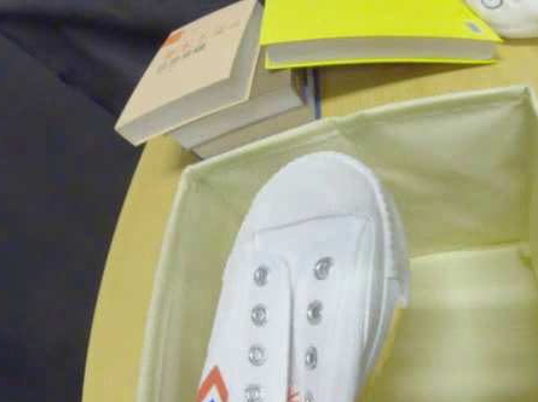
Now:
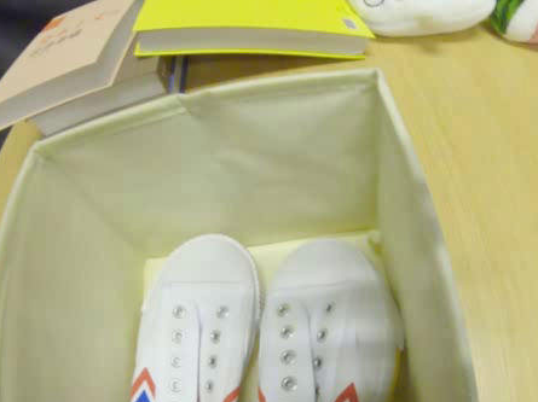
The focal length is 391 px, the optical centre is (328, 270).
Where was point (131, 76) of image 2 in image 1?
[265, 90]
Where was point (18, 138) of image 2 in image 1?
[156, 152]
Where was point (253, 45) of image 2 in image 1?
[382, 53]
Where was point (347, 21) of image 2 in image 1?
[471, 24]
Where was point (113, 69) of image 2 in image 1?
[246, 83]
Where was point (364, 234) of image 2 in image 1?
[513, 247]
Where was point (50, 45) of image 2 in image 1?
[175, 60]
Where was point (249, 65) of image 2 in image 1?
[380, 74]
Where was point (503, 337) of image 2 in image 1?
out of view
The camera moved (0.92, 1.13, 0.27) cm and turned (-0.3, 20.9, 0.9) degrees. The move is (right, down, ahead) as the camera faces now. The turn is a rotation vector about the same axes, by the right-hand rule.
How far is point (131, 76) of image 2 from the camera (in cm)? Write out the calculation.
Match in image 1: (265, 90)
Lens distortion: too large to triangulate
Depth by eye ≈ 31.1 cm
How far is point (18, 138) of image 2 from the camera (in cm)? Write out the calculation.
Match in image 1: (156, 152)
Lens distortion: too large to triangulate
Depth by eye ≈ 45.0 cm
